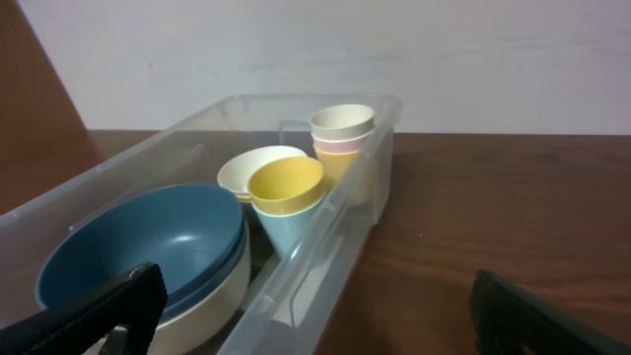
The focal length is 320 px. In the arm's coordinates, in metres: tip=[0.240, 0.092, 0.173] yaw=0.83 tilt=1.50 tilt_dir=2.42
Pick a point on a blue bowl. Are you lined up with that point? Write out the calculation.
Blue bowl: at (174, 228)
Going straight down, the gripper lands: below the picture
Offset right in the picture ≈ -0.180 m
Offset up in the picture ≈ 0.213 m
Picture right, in the arm's axes = (cos(yaw), sin(yaw)) = (cos(0.83), sin(0.83)) = (0.675, 0.738)
Picture up, in the arm's axes = (-sin(yaw), cos(yaw)) = (-0.738, 0.675)
Move = offset right · picture right + offset up · picture up = -0.180 · (0.675, 0.738) + 0.213 · (-0.738, 0.675) = (-0.279, 0.011) m
Target = tip + move = (0.240, 0.092) + (-0.279, 0.011) = (-0.039, 0.103) m
Length of the move = √((-0.279)² + 0.011²) = 0.279 m
Lined up (within 0.02 m)? 0.279 ≥ 0.02, so no
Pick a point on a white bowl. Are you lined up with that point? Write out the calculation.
White bowl: at (244, 164)
Going straight down, the gripper lands: below the picture
Offset right in the picture ≈ -0.118 m
Offset up in the picture ≈ 0.323 m
Picture right, in the arm's axes = (cos(yaw), sin(yaw)) = (cos(0.83), sin(0.83)) = (0.675, 0.738)
Picture up, in the arm's axes = (-sin(yaw), cos(yaw)) = (-0.738, 0.675)
Move = offset right · picture right + offset up · picture up = -0.118 · (0.675, 0.738) + 0.323 · (-0.738, 0.675) = (-0.318, 0.131) m
Target = tip + move = (0.240, 0.092) + (-0.318, 0.131) = (-0.078, 0.223) m
Length of the move = √((-0.318)² + 0.131²) = 0.344 m
Lined up (within 0.02 m)? 0.344 ≥ 0.02, so no
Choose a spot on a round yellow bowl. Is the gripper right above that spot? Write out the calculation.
Round yellow bowl: at (286, 186)
Going straight down, the gripper lands: below the picture
Offset right in the picture ≈ -0.044 m
Offset up in the picture ≈ 0.211 m
Picture right, in the arm's axes = (cos(yaw), sin(yaw)) = (cos(0.83), sin(0.83)) = (0.675, 0.738)
Picture up, in the arm's axes = (-sin(yaw), cos(yaw)) = (-0.738, 0.675)
Move = offset right · picture right + offset up · picture up = -0.044 · (0.675, 0.738) + 0.211 · (-0.738, 0.675) = (-0.185, 0.110) m
Target = tip + move = (0.240, 0.092) + (-0.185, 0.110) = (0.055, 0.202) m
Length of the move = √((-0.185)² + 0.110²) = 0.215 m
Lined up (within 0.02 m)? 0.215 ≥ 0.02, so no
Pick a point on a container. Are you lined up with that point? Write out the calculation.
Container: at (248, 122)
Going straight down, the gripper lands: below the picture
Offset right in the picture ≈ -0.120 m
Offset up in the picture ≈ 0.414 m
Picture right, in the arm's axes = (cos(yaw), sin(yaw)) = (cos(0.83), sin(0.83)) = (0.675, 0.738)
Picture up, in the arm's axes = (-sin(yaw), cos(yaw)) = (-0.738, 0.675)
Move = offset right · picture right + offset up · picture up = -0.120 · (0.675, 0.738) + 0.414 · (-0.738, 0.675) = (-0.387, 0.191) m
Target = tip + move = (0.240, 0.092) + (-0.387, 0.191) = (-0.147, 0.283) m
Length of the move = √((-0.387)² + 0.191²) = 0.432 m
Lined up (within 0.02 m)? 0.432 ≥ 0.02, so no
